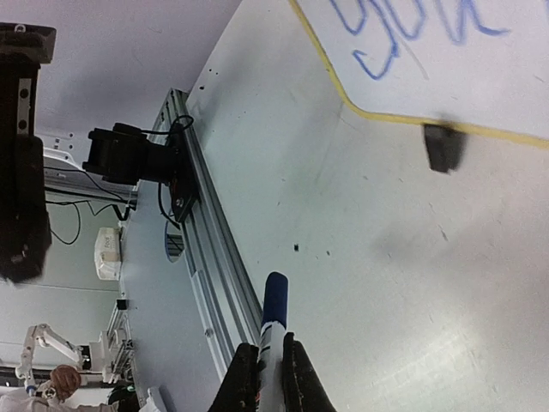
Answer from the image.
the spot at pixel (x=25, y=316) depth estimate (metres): 1.34
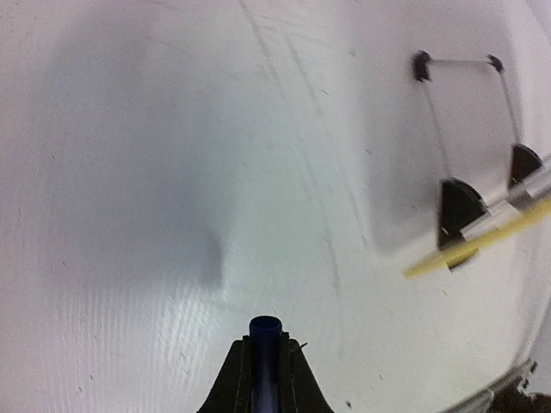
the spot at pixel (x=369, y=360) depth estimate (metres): 0.21
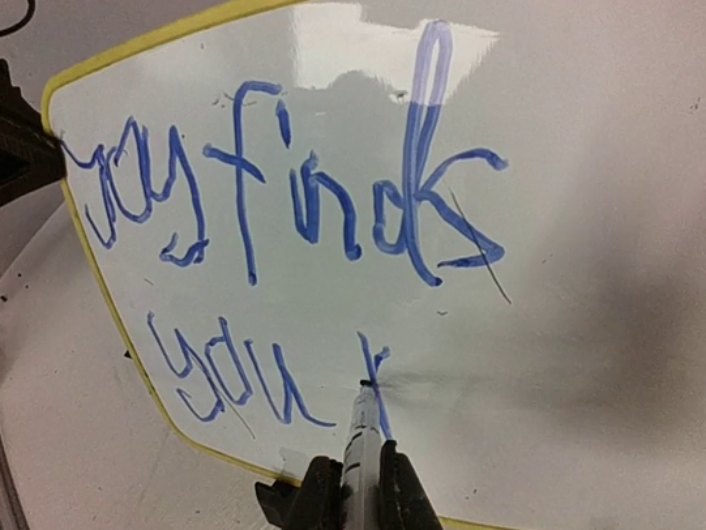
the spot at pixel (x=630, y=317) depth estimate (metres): 0.10
